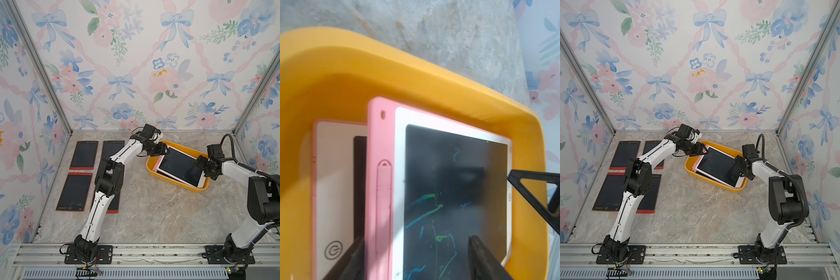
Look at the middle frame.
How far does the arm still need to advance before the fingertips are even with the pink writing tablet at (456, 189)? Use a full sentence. The approach depth from the fingertips to the pink writing tablet at (456, 189) is about 0.06 m.
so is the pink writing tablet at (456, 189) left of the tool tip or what No
